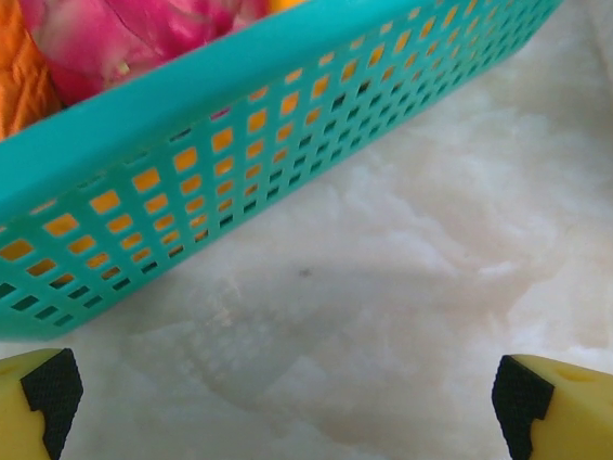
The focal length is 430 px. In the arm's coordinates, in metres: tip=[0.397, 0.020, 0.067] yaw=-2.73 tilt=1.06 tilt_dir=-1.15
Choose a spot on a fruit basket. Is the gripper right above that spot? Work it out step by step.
Fruit basket: at (268, 117)
Spot straight below the gripper: (285, 419)
Gap right in the image ≈ -0.005 m
Gap up in the image ≈ 0.060 m
Image right, in the arm's axes = (cos(yaw), sin(yaw)) = (cos(-2.73), sin(-2.73)) = (-0.916, -0.400)
Image up, in the arm's axes = (-sin(yaw), cos(yaw)) = (0.400, -0.916)
Move = gap right × image right + gap up × image up = -0.005 × (-0.916, -0.400) + 0.060 × (0.400, -0.916) = (0.029, -0.053) m
Goal = tip + move = (0.397, 0.020) + (0.029, -0.053) = (0.426, -0.033) m
Distance to move = √(0.029² + (-0.053)²) = 0.060 m
Lined up (within 0.02 m)? 0.060 ≥ 0.02, so no
